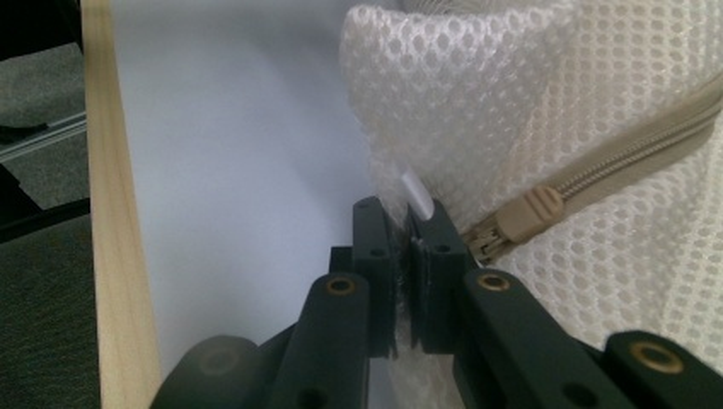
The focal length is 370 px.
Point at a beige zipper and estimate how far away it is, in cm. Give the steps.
Pixel: (659, 142)
Edge pixels: (590, 153), (612, 191)
Apparent size = √((612 - 590)² + (191 - 153)²) = 44 px
Actual size ≈ 1.4 cm
Depth = focal length × actual size / apparent size = 370 × 1.4 / 44 = 11.8 cm
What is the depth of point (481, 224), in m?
0.118
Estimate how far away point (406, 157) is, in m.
0.103
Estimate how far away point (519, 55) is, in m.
0.092
